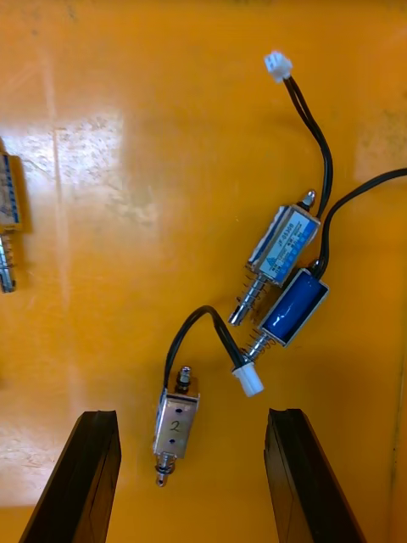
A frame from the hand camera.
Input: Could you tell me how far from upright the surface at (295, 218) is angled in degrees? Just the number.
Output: 86
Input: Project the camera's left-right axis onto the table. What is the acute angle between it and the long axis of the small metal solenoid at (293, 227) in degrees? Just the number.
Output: 59
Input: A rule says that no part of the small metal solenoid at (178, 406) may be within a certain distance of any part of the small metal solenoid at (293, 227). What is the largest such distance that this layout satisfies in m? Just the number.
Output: 0.025
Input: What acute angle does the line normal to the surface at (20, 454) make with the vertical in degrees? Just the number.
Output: 0
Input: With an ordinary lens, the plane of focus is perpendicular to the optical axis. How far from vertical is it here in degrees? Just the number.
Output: 78
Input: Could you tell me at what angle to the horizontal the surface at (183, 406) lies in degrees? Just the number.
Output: 5
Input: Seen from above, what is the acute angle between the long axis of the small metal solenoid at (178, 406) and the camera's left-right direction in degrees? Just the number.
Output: 77
